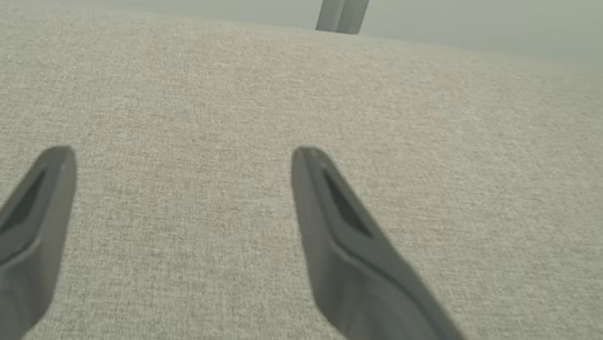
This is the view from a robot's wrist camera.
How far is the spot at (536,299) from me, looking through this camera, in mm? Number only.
271
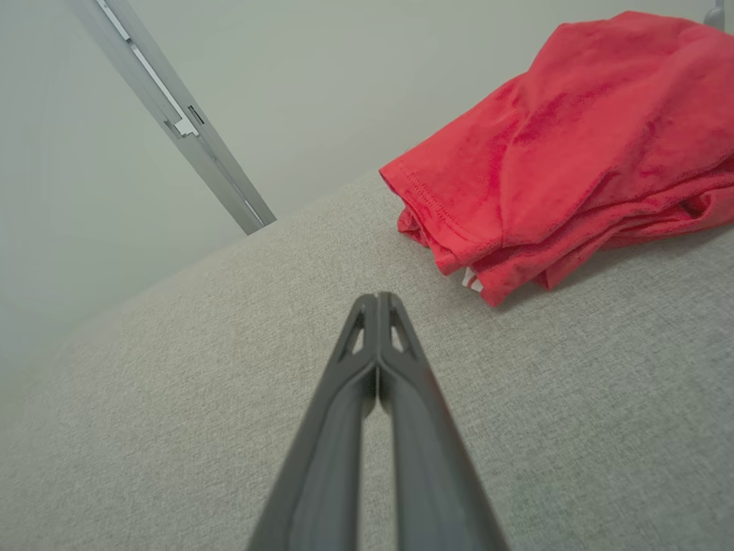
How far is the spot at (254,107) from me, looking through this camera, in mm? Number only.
673
